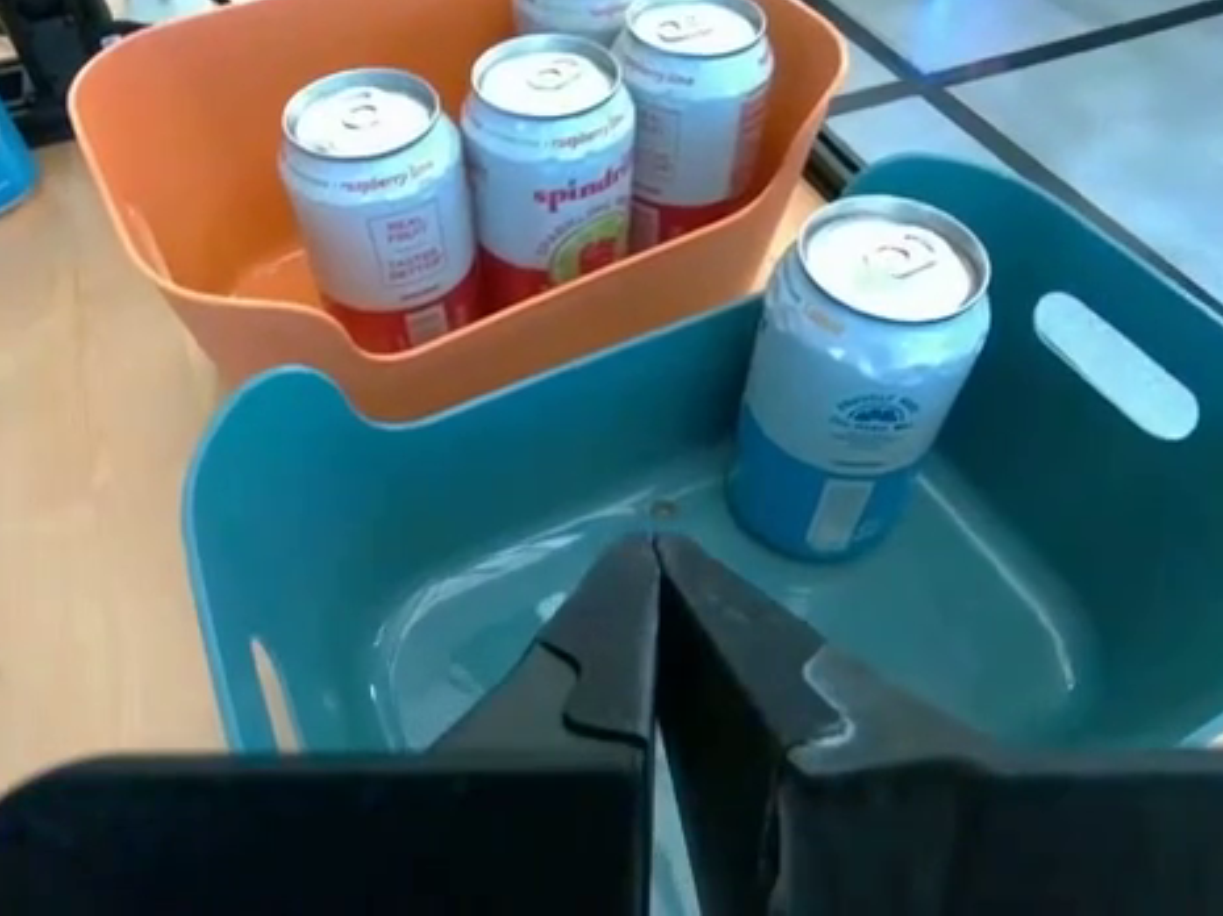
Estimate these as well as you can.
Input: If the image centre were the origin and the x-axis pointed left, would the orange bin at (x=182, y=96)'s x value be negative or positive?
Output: positive
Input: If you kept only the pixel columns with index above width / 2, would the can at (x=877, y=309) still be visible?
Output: yes
